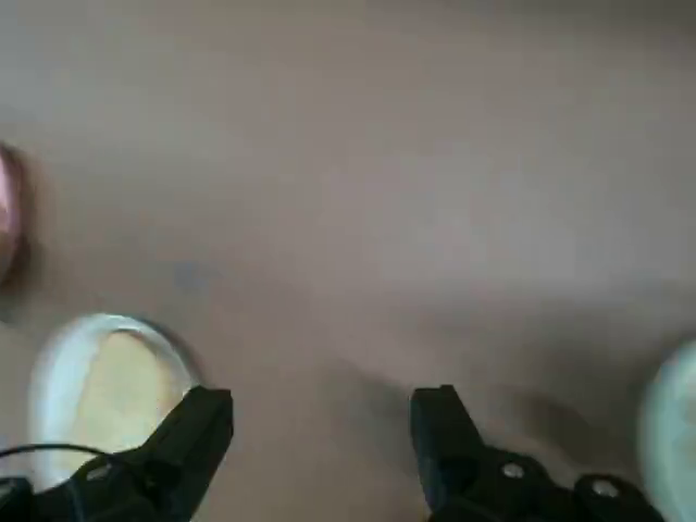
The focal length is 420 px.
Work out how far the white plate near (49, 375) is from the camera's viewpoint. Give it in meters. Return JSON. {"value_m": 0.392}
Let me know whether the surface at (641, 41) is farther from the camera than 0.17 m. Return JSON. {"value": true}
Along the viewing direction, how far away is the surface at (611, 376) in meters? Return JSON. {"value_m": 0.233}
